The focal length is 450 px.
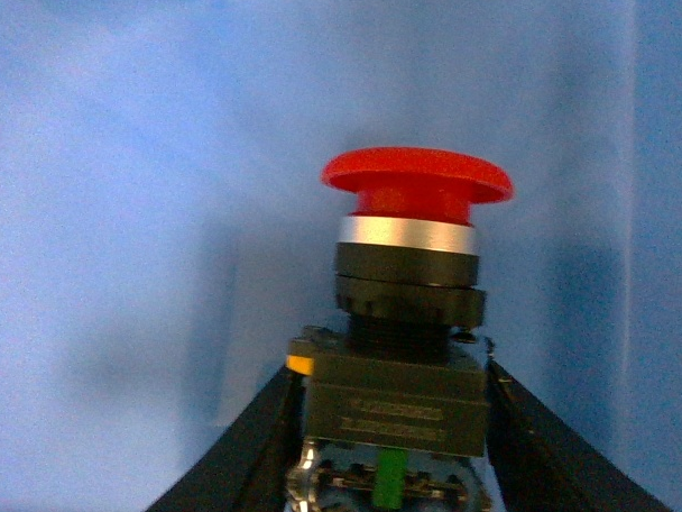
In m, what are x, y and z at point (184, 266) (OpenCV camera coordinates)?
(-0.043, 0.003, 0.123)

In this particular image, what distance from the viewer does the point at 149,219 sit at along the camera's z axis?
125 millimetres

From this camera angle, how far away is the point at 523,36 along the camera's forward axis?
0.127 metres

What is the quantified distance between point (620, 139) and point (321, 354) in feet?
0.339

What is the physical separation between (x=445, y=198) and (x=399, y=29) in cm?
6.9

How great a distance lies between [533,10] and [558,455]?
0.390 ft

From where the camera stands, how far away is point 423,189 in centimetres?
8.4

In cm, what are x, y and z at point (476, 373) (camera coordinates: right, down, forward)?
(2.3, 2.0, 7.7)

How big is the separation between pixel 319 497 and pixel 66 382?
8.5 cm

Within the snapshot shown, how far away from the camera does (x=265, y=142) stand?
12.6cm

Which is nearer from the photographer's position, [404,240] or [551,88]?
[404,240]

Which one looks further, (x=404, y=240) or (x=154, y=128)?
(x=154, y=128)

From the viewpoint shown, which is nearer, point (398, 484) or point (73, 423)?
point (398, 484)

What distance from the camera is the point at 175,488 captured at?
63mm

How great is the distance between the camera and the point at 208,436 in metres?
0.118

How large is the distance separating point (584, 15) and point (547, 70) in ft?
0.064

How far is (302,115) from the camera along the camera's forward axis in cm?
12.7

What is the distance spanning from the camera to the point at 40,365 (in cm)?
12.3

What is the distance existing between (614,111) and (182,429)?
5.76 inches

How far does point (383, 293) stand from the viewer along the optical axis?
8.3 centimetres

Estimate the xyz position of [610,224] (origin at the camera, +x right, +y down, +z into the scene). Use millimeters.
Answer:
(73, -9, 119)
